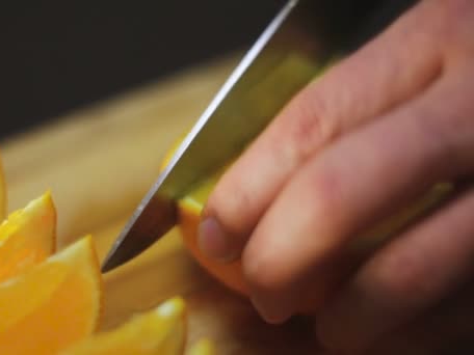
### Roughly how long would you say the orange at (354, 248) is? Answer in centimeters.
I make the orange at (354, 248) about 7.0cm.

### Estimate how far from the lens the orange at (354, 248) is. Answer in centimeters.
27.8cm.

